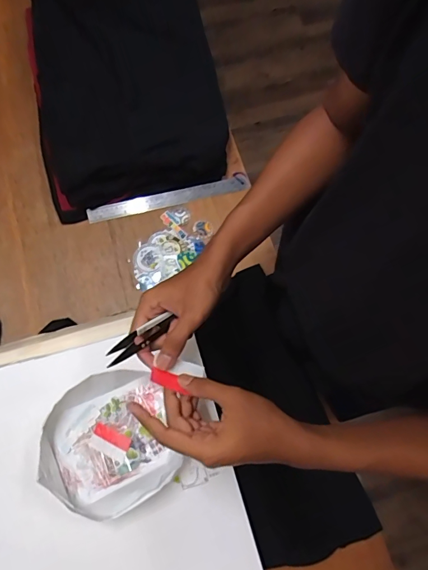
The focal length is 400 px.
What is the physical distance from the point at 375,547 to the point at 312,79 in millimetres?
1770

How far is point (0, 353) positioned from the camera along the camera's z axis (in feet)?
1.869

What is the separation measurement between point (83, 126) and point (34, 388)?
68.0 cm

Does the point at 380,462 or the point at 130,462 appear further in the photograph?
the point at 130,462

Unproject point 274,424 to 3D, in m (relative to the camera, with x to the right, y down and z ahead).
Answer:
(0.058, 0.135, 0.389)

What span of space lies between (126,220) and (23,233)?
207 mm

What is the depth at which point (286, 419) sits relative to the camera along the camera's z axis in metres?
0.395

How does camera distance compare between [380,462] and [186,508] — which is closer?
[380,462]

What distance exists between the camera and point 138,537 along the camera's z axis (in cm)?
53.1

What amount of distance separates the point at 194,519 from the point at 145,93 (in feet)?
3.045

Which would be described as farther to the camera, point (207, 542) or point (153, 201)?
point (153, 201)

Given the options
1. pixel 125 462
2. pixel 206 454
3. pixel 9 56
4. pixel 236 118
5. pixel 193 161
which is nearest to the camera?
pixel 206 454

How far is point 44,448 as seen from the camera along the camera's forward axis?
508 millimetres

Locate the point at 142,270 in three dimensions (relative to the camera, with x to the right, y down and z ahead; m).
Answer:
(-0.140, -0.028, 0.775)

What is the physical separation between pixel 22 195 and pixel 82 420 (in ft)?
1.602

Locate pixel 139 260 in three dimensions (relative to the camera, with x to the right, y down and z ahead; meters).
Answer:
(-0.146, -0.048, 0.777)

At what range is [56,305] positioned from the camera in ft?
2.449

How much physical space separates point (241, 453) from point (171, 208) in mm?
547

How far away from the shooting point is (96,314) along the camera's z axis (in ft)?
2.489

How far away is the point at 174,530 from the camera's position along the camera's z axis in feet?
1.763

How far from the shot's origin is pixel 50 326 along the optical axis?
0.721 metres

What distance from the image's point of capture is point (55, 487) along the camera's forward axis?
0.492 m

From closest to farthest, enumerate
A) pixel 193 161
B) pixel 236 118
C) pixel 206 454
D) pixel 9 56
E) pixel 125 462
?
1. pixel 206 454
2. pixel 125 462
3. pixel 193 161
4. pixel 9 56
5. pixel 236 118
